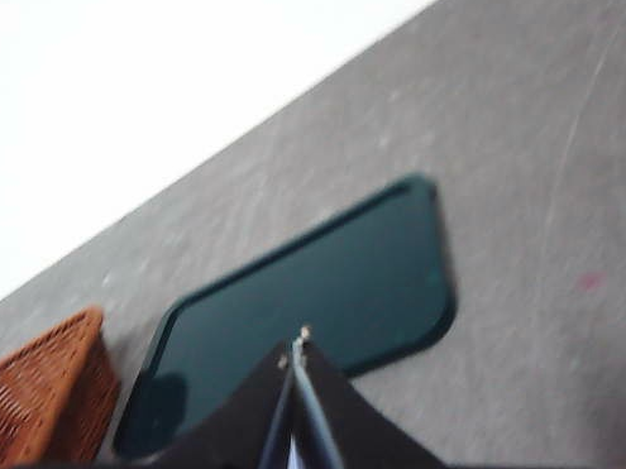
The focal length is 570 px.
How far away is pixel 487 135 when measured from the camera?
0.40 metres

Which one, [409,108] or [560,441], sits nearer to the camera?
[560,441]

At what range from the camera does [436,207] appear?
0.37 meters

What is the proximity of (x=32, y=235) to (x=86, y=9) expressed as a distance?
1.301 feet

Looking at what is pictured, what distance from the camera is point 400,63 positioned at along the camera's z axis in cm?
60.4

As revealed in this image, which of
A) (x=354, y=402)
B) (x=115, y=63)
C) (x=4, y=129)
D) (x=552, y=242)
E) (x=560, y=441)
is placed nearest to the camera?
(x=354, y=402)

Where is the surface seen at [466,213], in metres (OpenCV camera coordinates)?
(0.094, -0.013, 0.354)

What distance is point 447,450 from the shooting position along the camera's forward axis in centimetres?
24.7

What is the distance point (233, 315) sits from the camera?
0.43m

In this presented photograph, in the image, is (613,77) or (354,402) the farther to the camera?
(613,77)

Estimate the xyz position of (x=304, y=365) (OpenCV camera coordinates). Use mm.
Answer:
(-2, 26, 113)

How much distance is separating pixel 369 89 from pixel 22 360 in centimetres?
43.0

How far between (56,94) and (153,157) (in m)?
0.15

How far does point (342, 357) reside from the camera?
320 mm

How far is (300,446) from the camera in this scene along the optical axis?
11.4 centimetres

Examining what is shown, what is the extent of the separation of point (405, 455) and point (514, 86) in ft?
1.29

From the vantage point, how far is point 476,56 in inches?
19.74

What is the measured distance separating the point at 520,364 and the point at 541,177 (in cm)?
12.7

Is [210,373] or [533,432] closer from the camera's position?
[533,432]

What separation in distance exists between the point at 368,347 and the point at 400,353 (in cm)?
2.0

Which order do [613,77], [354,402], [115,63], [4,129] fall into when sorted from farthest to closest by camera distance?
[4,129]
[115,63]
[613,77]
[354,402]

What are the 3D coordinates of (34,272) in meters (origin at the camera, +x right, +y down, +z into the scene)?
(-0.483, 0.066, 0.976)

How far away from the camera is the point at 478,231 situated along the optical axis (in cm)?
33.4
